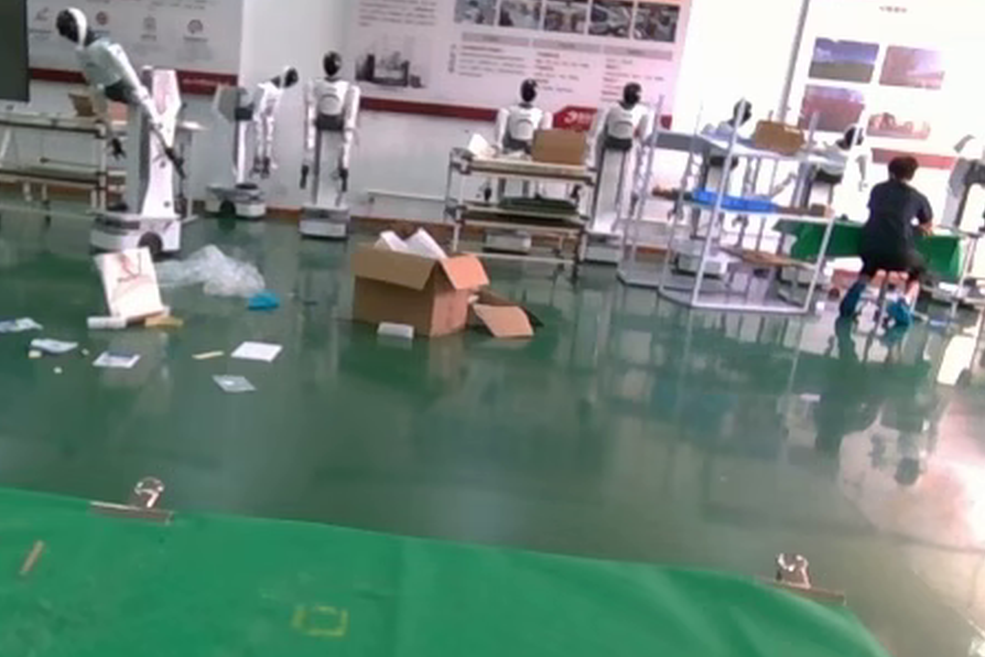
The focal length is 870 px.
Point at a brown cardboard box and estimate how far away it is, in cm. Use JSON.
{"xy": [408, 289], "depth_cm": 422.3}
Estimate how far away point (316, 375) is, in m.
3.846
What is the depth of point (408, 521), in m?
2.685
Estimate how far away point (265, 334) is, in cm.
429.0
